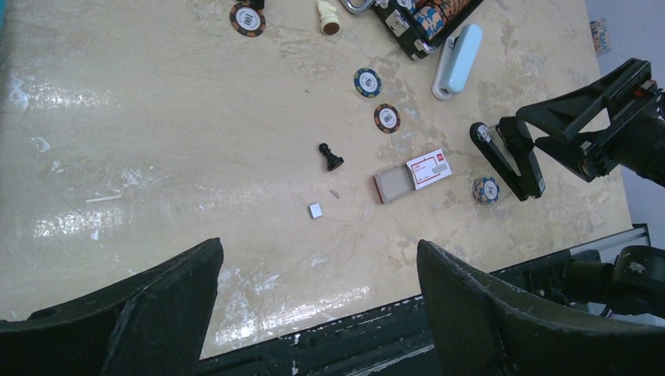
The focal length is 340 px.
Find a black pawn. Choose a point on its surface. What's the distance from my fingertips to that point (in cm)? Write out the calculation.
Where the fingertips would meet: at (319, 246), depth ≈ 14.8 cm
Black pawn: at (336, 160), depth ≈ 38.2 cm
Ahead = object depth − fingertip depth = 38.2 − 14.8 = 23.4 cm
Right of the fingertips ≈ 0.6 cm
Down from the fingertips ≈ -5.8 cm
Total distance = √(ahead² + right² + down²) = √(23.4² + 0.6² + (-5.8)²) = 24.1 cm
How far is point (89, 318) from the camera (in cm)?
6.7
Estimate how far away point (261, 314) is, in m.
0.342
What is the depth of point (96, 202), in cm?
29.3
